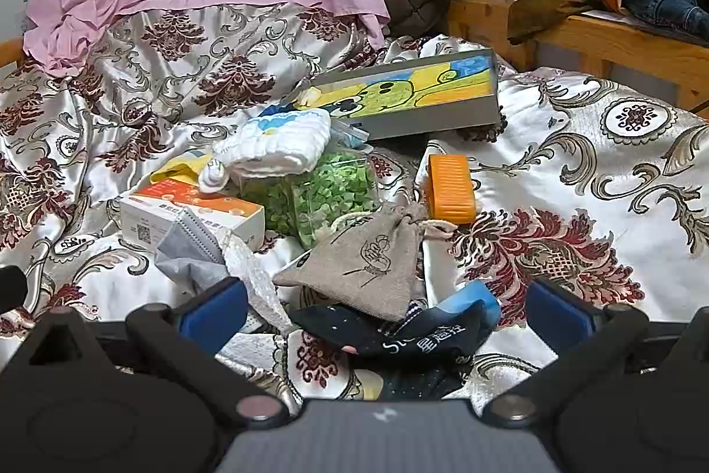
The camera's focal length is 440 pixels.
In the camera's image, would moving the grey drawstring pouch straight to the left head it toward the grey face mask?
yes
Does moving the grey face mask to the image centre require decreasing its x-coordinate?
no
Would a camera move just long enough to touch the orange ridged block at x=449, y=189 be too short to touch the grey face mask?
no
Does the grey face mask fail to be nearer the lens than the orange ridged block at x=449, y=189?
no
